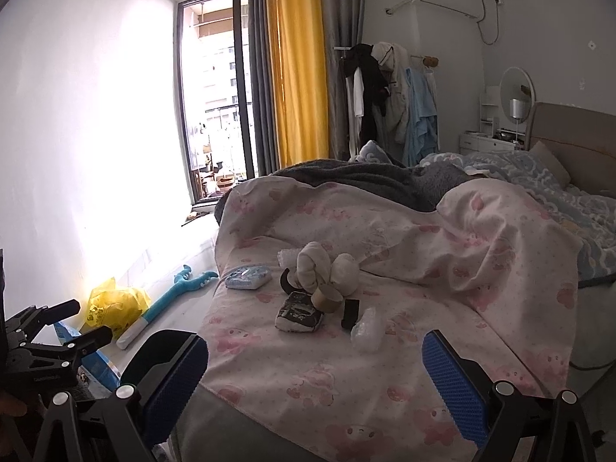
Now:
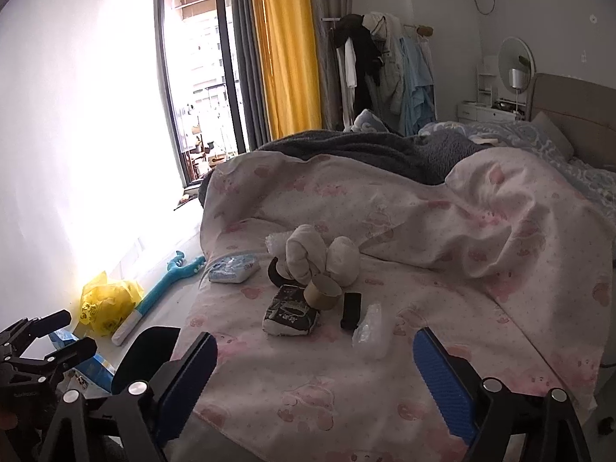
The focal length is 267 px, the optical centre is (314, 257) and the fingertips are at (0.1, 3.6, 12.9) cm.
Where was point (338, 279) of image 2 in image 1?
[340, 289]
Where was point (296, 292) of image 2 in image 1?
[304, 297]
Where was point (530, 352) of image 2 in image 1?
[505, 350]
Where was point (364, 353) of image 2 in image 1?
[360, 346]
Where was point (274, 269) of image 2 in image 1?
[285, 279]
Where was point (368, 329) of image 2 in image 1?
[364, 326]
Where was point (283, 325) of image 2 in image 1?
[293, 322]
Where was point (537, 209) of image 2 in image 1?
[508, 229]
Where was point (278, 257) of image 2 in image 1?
[289, 269]
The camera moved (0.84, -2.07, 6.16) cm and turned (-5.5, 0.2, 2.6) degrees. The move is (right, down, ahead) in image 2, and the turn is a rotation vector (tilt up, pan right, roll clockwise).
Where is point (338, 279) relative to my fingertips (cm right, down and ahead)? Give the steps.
Same point in image 1: (340, 289)
Lens distortion: small
Corrected for the turn = (340, 289) rotated by (5.5, -0.2, -2.6) degrees = (340, 262)
Disparity in y = 262 − 279 = -17 px
Pixels from centre = 262 − 257 = 5 px
Depth = (focal length × move down − pixels from centre × move ahead) / disparity = (267 × (-2.07) − 5 × 6.16) / (-17) = (-552.69 − 30.8) / (-17) = -583.49 / (-17) = 34.3 cm
Right of the camera = (x − centre x) × depth / focal length = (338 − 314) × 34.3 / 267 = 3.1 cm
Down from the camera = (y − centre y) × depth / focal length = (279 − 257) × 34.3 / 267 = 2.8 cm
From the fingertips = (right, down, depth) − fingertips = (3.1, 2.8, 34.3) − (0.1, 3.6, 12.9) = (3.0, -0.8, 21.4) cm
Is that point where the fingertips would close? no
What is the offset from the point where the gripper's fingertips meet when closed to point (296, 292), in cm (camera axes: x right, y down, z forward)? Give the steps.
Same point in image 1: (304, 297)
Lens distortion: small
Corrected for the turn = (304, 297) rotated by (5.5, -0.2, -2.6) degrees = (304, 272)
Disparity in y = 272 − 292 = -20 px
Pixels from centre = 272 − 257 = 15 px
Depth = (focal length × move down − pixels from centre × move ahead) / disparity = (267 × (-2.07) − 15 × 6.16) / (-20) = (-552.69 − 92.4) / (-20) = -645.09 / (-20) = 32.3 cm
Right of the camera = (x − centre x) × depth / focal length = (296 − 314) × 32.3 / 267 = -2.2 cm
Down from the camera = (y − centre y) × depth / focal length = (292 − 257) × 32.3 / 267 = 4.2 cm
From the fingertips = (right, down, depth) − fingertips = (-2.2, 4.2, 32.3) − (0.1, 3.6, 12.9) = (-2.3, 0.6, 19.4) cm
Is that point where the fingertips would close? no
